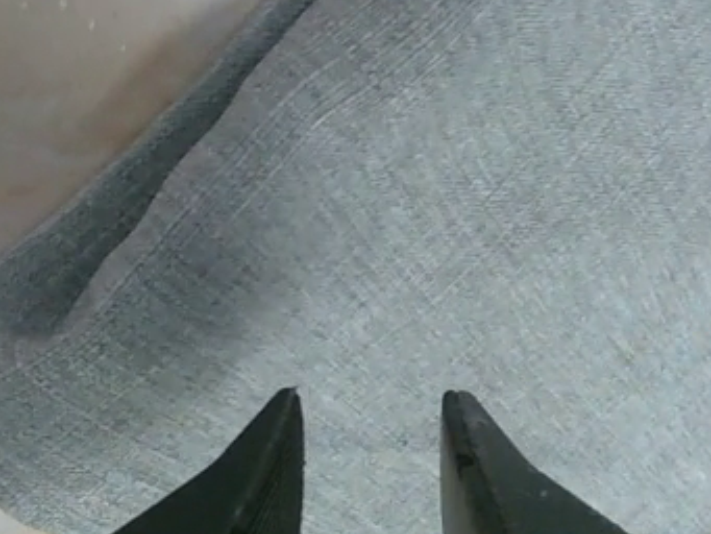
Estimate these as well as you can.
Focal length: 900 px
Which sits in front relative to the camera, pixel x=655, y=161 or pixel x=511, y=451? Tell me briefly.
It's pixel x=511, y=451.
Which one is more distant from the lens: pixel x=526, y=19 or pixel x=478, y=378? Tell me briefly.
Pixel x=478, y=378.
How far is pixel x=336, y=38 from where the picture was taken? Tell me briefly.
Estimated at 0.159 m.
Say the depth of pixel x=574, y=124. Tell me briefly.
The depth is 0.193 m.
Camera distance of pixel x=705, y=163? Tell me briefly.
It's 0.218 m away.
